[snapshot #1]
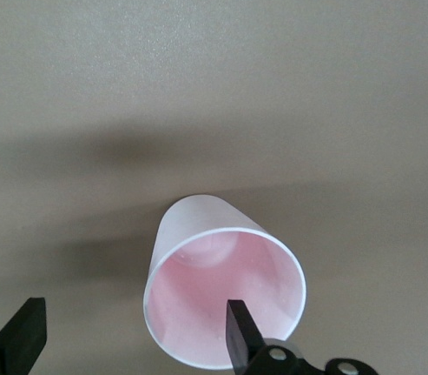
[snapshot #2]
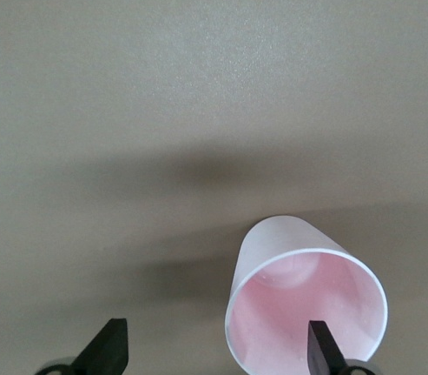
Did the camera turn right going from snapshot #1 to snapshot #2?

No

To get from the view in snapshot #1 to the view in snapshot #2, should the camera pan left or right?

Left

